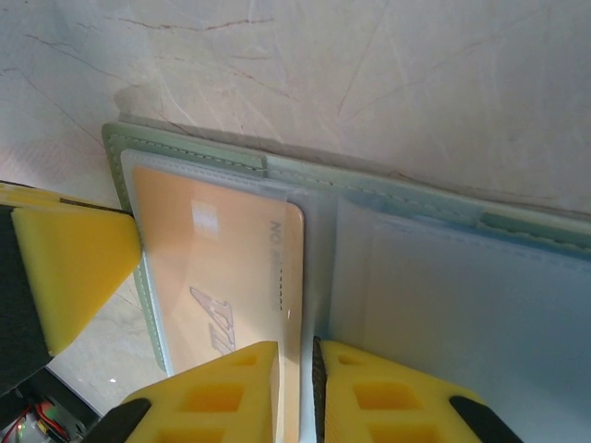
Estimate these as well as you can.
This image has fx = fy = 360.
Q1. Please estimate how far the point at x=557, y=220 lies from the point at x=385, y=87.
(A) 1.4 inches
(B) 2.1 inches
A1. A

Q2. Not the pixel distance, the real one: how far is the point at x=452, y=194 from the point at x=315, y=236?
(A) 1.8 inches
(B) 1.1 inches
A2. B

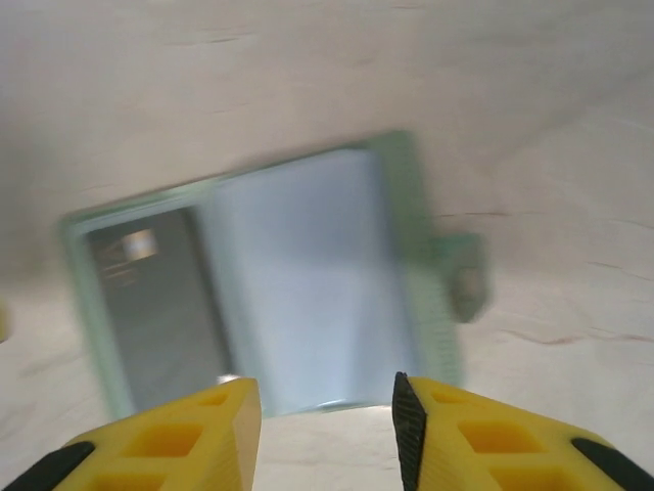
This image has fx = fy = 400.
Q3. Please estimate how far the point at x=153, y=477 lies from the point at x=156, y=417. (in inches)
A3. 0.6 inches

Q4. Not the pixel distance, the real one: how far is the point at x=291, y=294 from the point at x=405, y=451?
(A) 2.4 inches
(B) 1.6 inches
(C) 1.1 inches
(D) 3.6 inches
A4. D

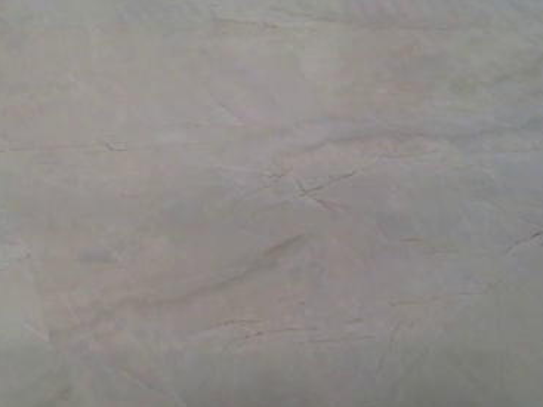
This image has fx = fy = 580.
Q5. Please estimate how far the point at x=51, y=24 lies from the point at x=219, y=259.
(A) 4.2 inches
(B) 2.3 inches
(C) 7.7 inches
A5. C

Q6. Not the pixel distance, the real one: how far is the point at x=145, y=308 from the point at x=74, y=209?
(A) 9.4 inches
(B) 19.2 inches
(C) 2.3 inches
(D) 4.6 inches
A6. C

